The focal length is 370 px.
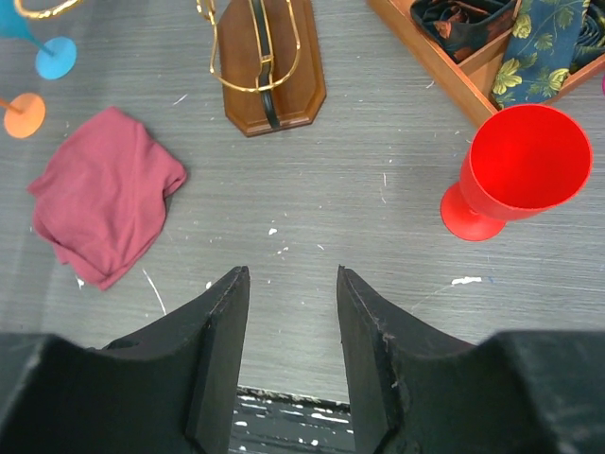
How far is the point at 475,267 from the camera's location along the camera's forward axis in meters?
0.419

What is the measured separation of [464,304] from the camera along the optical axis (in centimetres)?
41.4

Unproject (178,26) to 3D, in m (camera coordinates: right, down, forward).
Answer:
(-0.180, -0.310, 0.556)

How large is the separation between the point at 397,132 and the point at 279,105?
15.5 centimetres

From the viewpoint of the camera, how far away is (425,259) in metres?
0.430

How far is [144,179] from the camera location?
481 mm

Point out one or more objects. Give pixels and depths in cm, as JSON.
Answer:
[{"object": "red cup", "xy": [525, 161], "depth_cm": 33.1}]

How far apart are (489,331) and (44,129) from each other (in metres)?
0.678

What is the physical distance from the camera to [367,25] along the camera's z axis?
0.498 m

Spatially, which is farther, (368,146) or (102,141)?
(102,141)

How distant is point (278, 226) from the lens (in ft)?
1.542

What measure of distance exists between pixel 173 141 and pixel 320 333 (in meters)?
0.330

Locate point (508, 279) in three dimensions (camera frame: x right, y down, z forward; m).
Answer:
(0.234, 0.054, 0.410)

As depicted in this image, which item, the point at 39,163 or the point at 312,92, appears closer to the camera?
the point at 312,92

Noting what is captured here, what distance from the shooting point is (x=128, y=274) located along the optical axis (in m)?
0.497

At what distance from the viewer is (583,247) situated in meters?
0.401

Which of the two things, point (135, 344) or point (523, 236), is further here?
point (523, 236)

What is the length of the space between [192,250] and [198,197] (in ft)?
0.235
